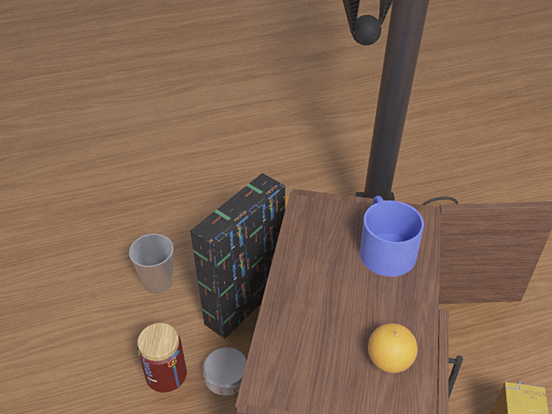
Prompt: Which has the lower depth value, the cup at x=151, y=256 or the mug at x=394, y=229? Answer in a sentence.
Response: Between the cup at x=151, y=256 and the mug at x=394, y=229, the one that comes first in depth is the mug.

Prompt: Next, the distance between the jar at x=162, y=357 and the cup at x=151, y=256. Answer in a sentence.
Response: As the crow flies, the jar at x=162, y=357 to the cup at x=151, y=256 is 11.8 inches.

Prompt: Determine whether the point at x=274, y=412 is located at a distance greater than 15 inches from the camera. (yes/no)
Response: yes

Prompt: Any idea how far the ball at x=367, y=30 is from the mug at x=394, y=229? Answer in a sentence.
Response: A string stretched from the ball at x=367, y=30 to the mug at x=394, y=229 would measure 21.5 inches.

